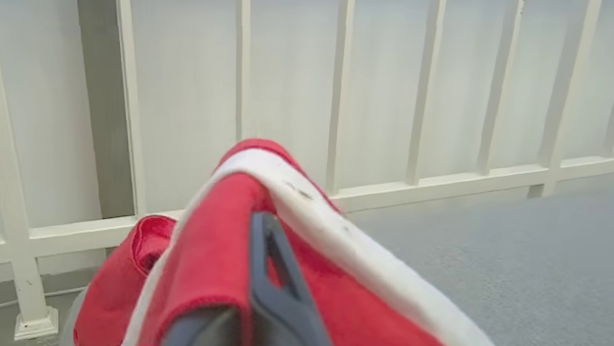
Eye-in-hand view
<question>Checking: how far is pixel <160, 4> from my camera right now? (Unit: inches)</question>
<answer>about 37.0 in</answer>
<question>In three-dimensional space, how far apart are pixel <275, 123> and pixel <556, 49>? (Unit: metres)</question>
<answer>about 0.718 m</answer>
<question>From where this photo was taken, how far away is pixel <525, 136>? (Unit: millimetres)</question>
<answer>about 1331 mm</answer>
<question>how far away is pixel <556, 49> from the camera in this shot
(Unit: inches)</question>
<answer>about 49.9 in</answer>
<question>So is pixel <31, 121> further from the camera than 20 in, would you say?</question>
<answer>yes</answer>
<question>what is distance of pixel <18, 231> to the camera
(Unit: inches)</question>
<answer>about 28.3 in</answer>
